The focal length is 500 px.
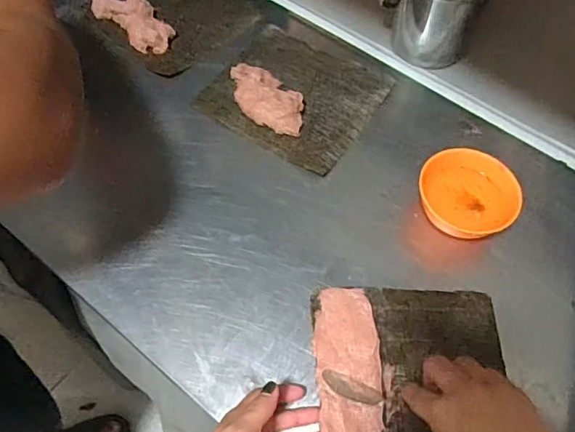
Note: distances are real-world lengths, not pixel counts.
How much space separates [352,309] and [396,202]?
14.6 cm

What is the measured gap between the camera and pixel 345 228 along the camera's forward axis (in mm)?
560

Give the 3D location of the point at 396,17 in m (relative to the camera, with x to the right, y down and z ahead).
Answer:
(0.148, -0.270, 0.689)

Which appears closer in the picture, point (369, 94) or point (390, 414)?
point (390, 414)

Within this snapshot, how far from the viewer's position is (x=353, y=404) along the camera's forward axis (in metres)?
0.45

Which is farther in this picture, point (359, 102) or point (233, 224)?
point (359, 102)

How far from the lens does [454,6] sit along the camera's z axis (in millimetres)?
634

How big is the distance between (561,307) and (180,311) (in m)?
0.39

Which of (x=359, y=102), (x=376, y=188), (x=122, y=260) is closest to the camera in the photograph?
(x=122, y=260)

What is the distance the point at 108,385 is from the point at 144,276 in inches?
32.90

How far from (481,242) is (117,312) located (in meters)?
0.39

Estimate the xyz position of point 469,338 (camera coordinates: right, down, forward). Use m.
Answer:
(0.180, 0.121, 0.500)

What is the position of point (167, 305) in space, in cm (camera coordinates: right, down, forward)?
(-12.0, 8.9, 50.6)

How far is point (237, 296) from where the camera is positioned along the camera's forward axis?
0.51m

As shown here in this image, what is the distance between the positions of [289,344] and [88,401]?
913 millimetres

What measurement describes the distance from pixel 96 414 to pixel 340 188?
0.96 m

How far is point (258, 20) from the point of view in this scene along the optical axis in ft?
2.40

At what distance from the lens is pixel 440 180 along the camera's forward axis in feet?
1.88

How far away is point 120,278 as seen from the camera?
1.693 ft

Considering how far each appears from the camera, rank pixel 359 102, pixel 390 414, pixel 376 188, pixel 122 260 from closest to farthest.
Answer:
pixel 390 414 < pixel 122 260 < pixel 376 188 < pixel 359 102

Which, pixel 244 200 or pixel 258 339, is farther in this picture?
pixel 244 200

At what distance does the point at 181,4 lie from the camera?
73.6 cm

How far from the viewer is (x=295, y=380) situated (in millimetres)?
472
